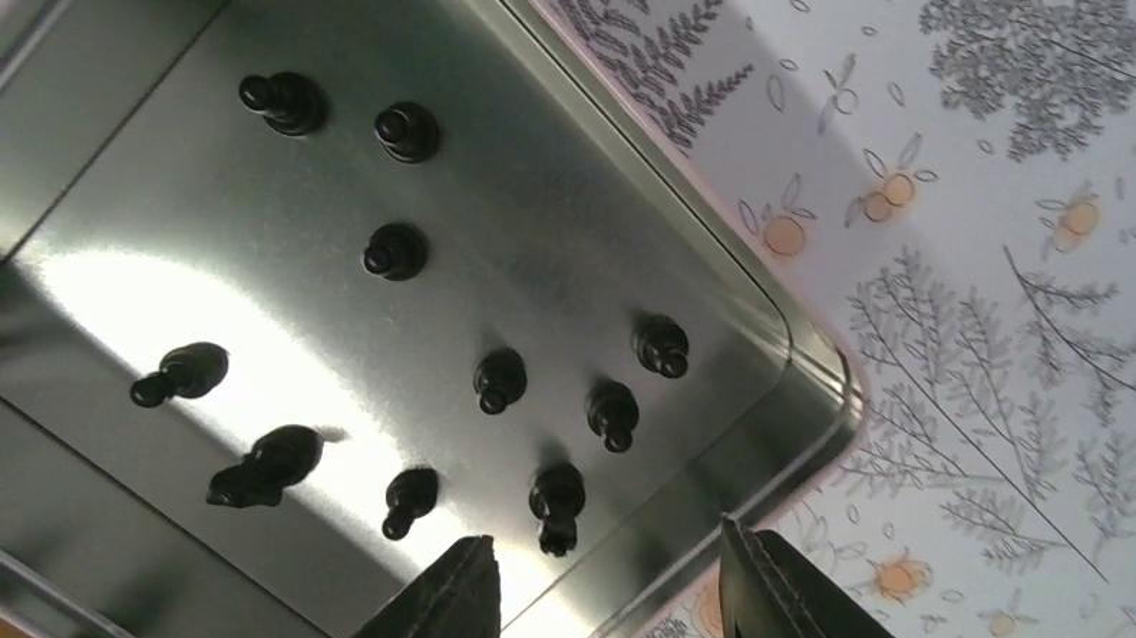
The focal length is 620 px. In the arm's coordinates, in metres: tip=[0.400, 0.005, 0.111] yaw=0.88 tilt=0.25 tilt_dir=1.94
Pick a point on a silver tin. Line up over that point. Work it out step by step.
Silver tin: pixel (187, 187)
Going straight down, the gripper lands at: (588, 391)
Error right in the picture ≈ -0.108 m
Error up in the picture ≈ 0.063 m
Picture right, in the arm's axes = (cos(yaw), sin(yaw)) = (cos(0.88), sin(0.88)) = (0.637, 0.771)
Picture up, in the arm's axes = (-sin(yaw), cos(yaw)) = (-0.771, 0.637)
Move = error right × picture right + error up × picture up = -0.108 × (0.637, 0.771) + 0.063 × (-0.771, 0.637) = (-0.117, -0.043) m
Goal = tip + move = (0.400, 0.005) + (-0.117, -0.043) = (0.283, -0.038) m
Length of the move = √((-0.117)² + (-0.043)²) = 0.125 m
Lined up before the move (within 0.02 m)? 0.125 ≥ 0.02, so no
